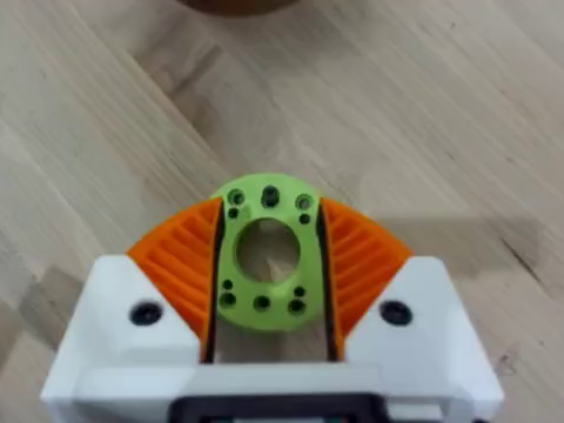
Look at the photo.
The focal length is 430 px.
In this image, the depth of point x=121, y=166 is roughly 264 mm.
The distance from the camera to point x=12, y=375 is 259 mm.
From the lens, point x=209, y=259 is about 169 mm away.
